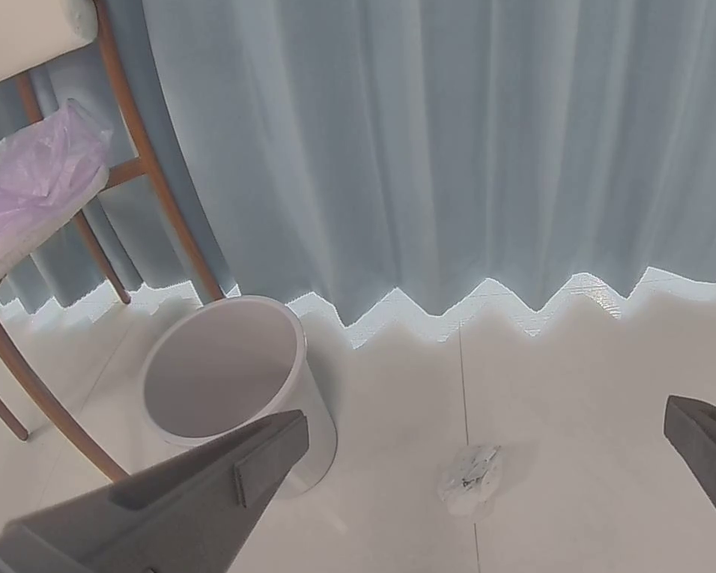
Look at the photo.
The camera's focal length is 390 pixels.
Less than 25 cm from the camera: is that where the point at 445,76 is? (yes/no)

no

Would you say the point at 361,409 lies more than 40 cm from where the camera is? (yes/no)

yes

From the camera, how far is the point at 404,49? Roughly is fine.

approx. 46 cm

What's the as-the-crow-flies distance from the point at 557,392 to the point at 415,482? Roughly is fine.

approx. 28 cm

how far away is the point at 278,74 from the camera in this shot
Roughly is fine.

approx. 50 cm

The point at 404,49 is how far from the point at 210,347? Roughly is fine.

approx. 51 cm

